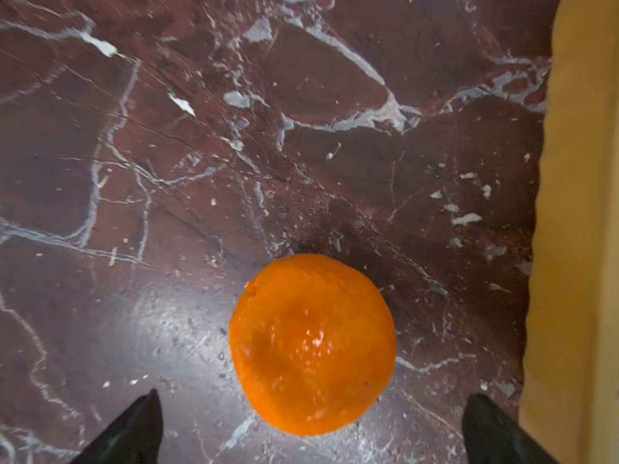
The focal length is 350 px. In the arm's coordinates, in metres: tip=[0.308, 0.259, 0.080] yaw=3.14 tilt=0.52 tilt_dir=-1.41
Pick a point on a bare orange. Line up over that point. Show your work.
Bare orange: at (311, 344)
Spot straight below the gripper: (318, 375)
Offset right in the image ~ -0.002 m
Offset up in the image ~ 0.010 m
Image right, in the arm's axes = (cos(yaw), sin(yaw)) = (cos(3.14), sin(3.14)) = (-1.000, 0.002)
Image up, in the arm's axes = (-sin(yaw), cos(yaw)) = (-0.002, -1.000)
Move = offset right * image right + offset up * image up = -0.002 * (-1.000, 0.002) + 0.010 * (-0.002, -1.000) = (0.002, -0.010) m
Goal = tip + move = (0.308, 0.259) + (0.002, -0.010) = (0.310, 0.249) m
Length of the move = sqrt(0.002**2 + (-0.010)**2) = 0.010 m
Lined up already (within 0.02 m)? 0.010 < 0.02, so yes
